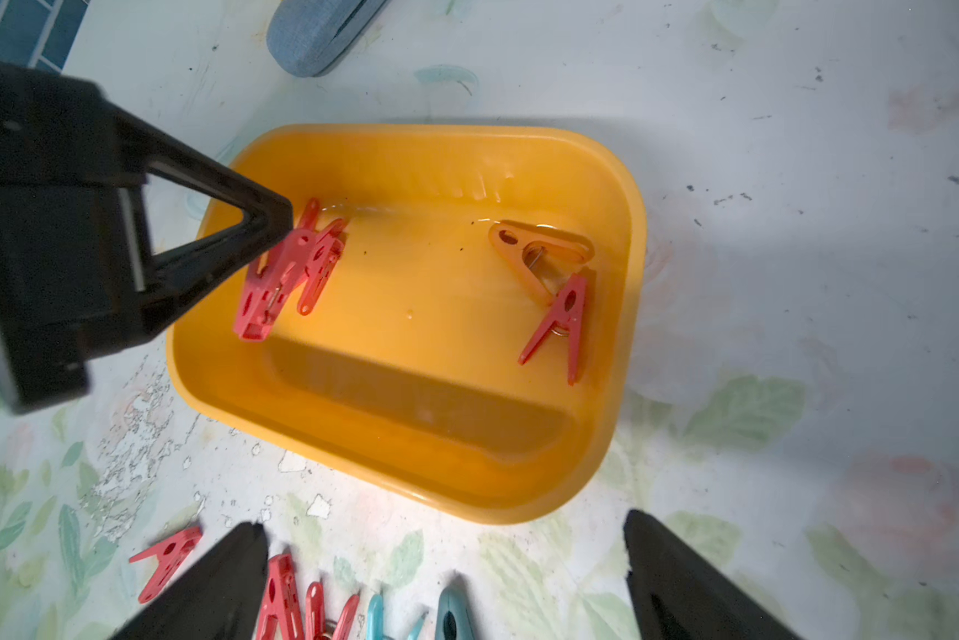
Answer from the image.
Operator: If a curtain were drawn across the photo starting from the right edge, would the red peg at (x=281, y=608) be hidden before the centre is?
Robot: No
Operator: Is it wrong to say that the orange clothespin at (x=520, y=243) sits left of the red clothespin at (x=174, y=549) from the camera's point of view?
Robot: Yes
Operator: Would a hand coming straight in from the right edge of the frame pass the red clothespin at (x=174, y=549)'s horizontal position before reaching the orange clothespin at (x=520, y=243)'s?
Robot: No
